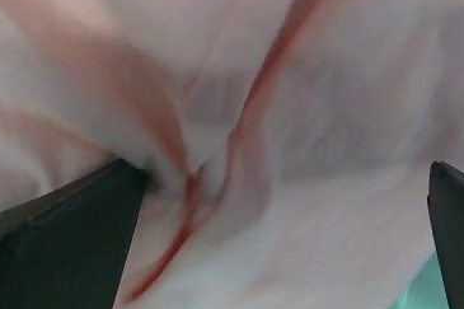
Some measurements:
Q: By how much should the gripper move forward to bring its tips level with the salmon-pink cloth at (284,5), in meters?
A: Approximately 0.037 m.
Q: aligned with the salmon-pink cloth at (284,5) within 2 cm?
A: No.
